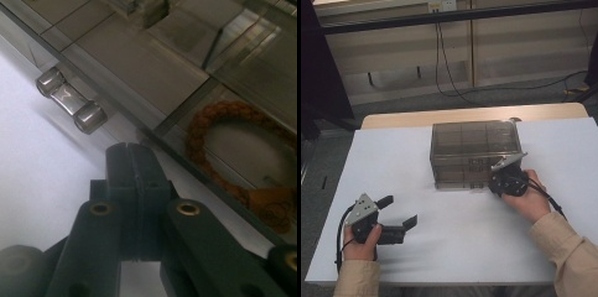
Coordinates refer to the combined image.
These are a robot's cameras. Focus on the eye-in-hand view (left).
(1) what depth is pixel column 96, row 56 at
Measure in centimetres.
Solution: 13.2 centimetres
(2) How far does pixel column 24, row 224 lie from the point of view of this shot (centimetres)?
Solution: 10.5 centimetres
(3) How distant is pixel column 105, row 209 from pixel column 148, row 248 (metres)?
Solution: 0.017 metres
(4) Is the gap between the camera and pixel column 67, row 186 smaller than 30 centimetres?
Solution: yes
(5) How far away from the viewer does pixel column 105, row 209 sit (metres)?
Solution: 0.067 metres
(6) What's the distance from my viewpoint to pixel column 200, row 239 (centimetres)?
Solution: 5.9 centimetres
